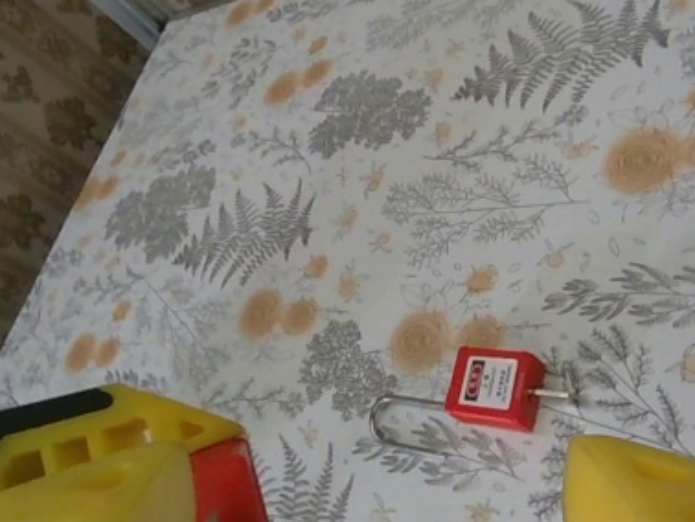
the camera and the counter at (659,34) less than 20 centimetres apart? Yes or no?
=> no
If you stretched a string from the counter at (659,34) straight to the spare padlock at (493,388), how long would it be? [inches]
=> About 10.1 inches, straight-line.
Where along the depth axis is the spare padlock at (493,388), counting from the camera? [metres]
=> Roughly 0.385 metres from the viewpoint.
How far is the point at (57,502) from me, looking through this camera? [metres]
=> Estimated at 0.076 metres.
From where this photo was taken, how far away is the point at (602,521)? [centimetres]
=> I'd estimate 8.2 centimetres.
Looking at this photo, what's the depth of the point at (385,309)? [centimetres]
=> The point at (385,309) sits about 48.1 centimetres away.
